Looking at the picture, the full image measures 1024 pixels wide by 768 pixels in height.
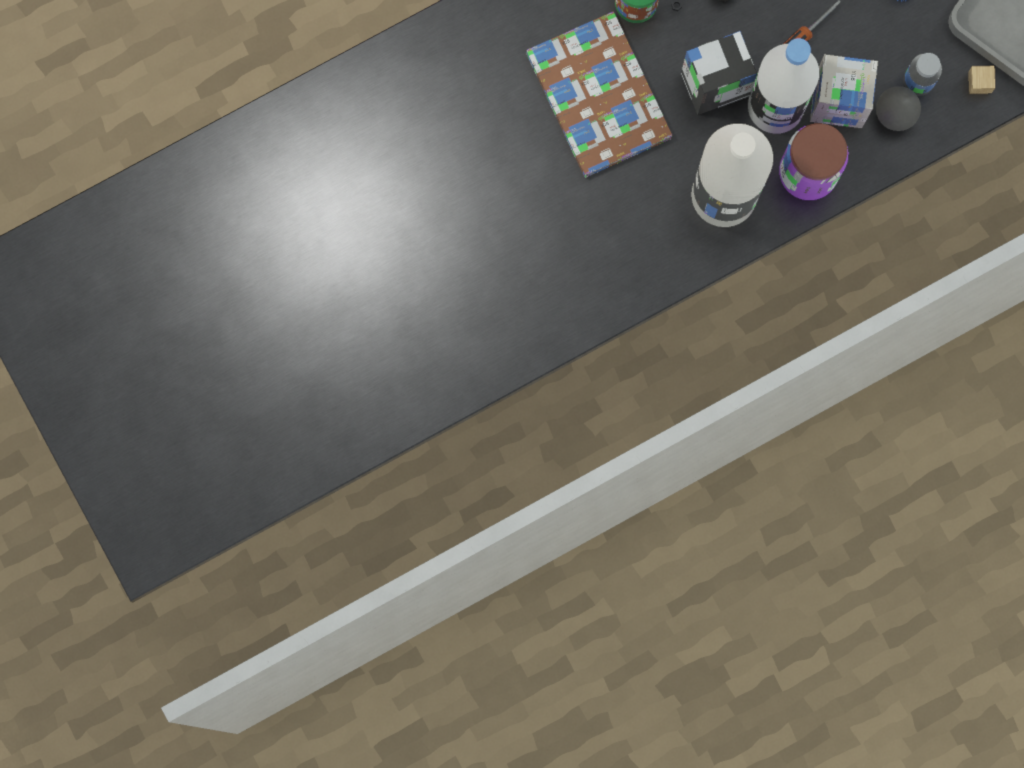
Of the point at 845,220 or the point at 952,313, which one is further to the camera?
the point at 845,220

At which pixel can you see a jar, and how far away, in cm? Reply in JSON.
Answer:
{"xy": [813, 161], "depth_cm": 376.1}

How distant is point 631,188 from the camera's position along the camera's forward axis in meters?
3.890

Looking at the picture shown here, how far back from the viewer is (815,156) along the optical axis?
376.2 cm

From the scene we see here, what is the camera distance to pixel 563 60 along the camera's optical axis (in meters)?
3.893

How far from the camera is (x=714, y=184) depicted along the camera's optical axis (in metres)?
3.663

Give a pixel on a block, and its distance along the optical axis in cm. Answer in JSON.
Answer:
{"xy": [981, 79], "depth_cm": 388.1}

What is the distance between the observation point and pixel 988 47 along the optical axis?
3.888 meters

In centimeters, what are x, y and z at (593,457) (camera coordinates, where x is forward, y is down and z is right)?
(456.6, 11.6, 12.8)

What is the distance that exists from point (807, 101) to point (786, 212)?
0.595 feet

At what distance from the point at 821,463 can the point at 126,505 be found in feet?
4.068

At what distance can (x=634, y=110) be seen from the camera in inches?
152.92

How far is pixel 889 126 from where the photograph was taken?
386.6 centimetres

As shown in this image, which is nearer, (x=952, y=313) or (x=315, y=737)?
(x=952, y=313)

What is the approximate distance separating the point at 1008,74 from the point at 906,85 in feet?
0.462

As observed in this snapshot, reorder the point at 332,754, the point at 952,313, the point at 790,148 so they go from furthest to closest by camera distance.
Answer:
the point at 332,754 → the point at 952,313 → the point at 790,148

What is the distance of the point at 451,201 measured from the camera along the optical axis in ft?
12.751

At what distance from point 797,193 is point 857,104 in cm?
15.0

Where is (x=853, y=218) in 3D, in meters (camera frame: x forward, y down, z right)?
(4.619, -0.264, 0.545)
